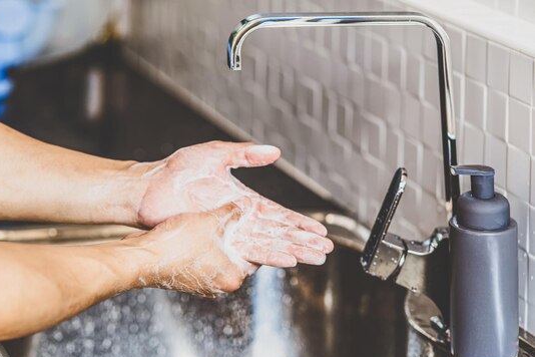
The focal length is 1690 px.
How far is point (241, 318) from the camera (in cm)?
192.1
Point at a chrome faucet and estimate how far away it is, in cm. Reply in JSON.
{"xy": [384, 244], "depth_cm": 162.0}
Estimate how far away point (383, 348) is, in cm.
182.9
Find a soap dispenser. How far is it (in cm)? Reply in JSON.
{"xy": [482, 274], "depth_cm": 154.5}
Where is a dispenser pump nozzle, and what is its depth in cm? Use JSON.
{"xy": [478, 180], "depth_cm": 153.2}
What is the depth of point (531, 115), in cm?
158.3
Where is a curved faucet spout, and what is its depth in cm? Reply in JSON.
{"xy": [374, 20], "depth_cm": 154.5}
